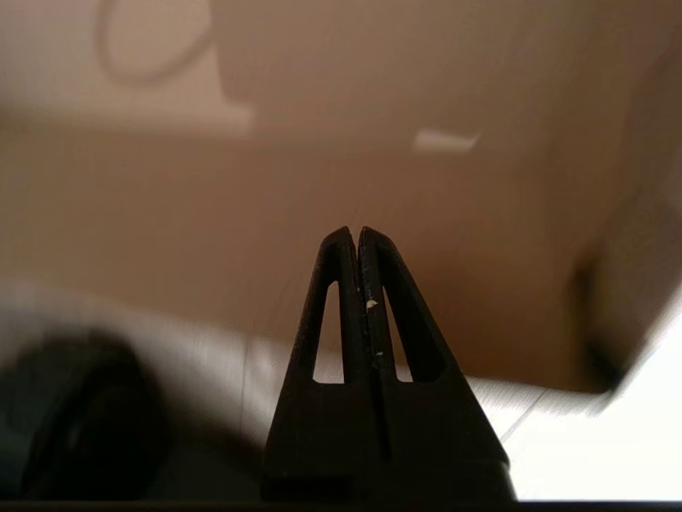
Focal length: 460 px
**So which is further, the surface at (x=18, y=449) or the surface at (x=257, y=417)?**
the surface at (x=257, y=417)

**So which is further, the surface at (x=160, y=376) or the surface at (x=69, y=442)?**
the surface at (x=160, y=376)

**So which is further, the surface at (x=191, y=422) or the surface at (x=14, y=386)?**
the surface at (x=191, y=422)

